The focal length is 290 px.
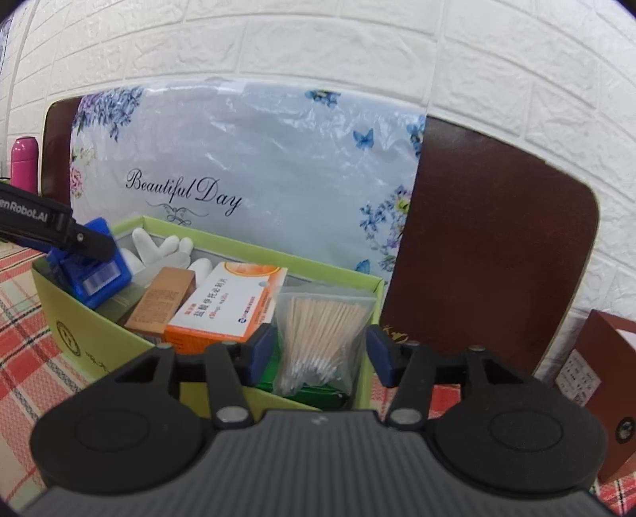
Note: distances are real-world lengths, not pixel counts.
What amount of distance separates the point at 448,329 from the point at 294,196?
19.9 centimetres

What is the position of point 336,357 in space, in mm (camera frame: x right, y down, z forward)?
(9, 48, 138)

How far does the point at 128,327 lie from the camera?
15.7cm

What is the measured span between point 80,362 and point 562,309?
18.47 inches

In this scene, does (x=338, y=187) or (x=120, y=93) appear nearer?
(x=338, y=187)

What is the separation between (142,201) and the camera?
1.011 ft

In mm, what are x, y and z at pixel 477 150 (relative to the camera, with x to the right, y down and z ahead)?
(138, -93, 219)

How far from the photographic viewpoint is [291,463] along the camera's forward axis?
43 millimetres

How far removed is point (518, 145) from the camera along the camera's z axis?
0.22m

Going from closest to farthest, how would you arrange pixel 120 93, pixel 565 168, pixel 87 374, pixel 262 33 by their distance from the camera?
pixel 87 374, pixel 565 168, pixel 262 33, pixel 120 93

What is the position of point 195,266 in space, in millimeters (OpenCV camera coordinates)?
(-116, 9, 262)

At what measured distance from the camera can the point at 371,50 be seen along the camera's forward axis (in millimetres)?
229

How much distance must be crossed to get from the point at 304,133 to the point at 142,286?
0.19 metres

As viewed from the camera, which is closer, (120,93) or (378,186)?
(378,186)

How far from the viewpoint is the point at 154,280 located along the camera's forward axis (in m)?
0.21

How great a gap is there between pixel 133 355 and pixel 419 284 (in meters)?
0.24

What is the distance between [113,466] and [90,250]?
0.549 ft

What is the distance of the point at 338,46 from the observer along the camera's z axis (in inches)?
9.23

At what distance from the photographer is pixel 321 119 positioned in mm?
240

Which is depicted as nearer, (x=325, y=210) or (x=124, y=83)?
(x=325, y=210)

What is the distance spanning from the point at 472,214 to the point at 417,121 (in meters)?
0.10

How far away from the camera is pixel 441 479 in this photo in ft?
0.12

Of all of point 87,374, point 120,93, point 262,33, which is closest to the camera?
point 87,374
